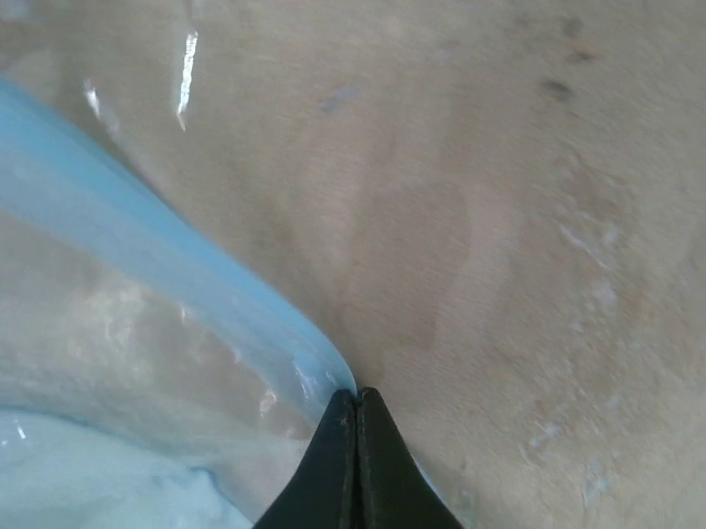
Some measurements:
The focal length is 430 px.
depth of the spot at pixel (568, 82)
In mm, please.
78 mm

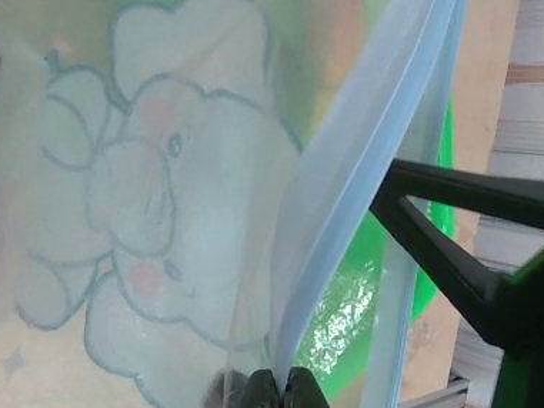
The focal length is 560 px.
depth of the spot at pixel (494, 16)
In mm, please.
725 mm

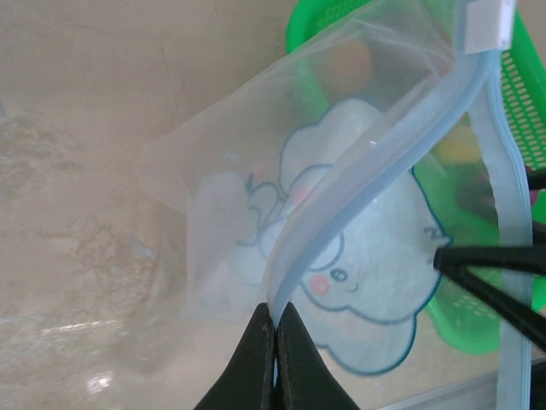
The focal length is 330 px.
depth of the spot at pixel (235, 207)
In mm, please.
345 mm

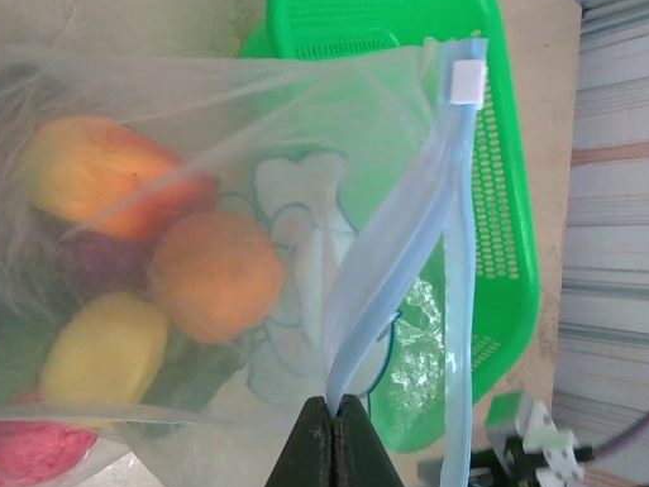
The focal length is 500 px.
depth of the spot at pixel (543, 316)
In mm, please.
729 mm

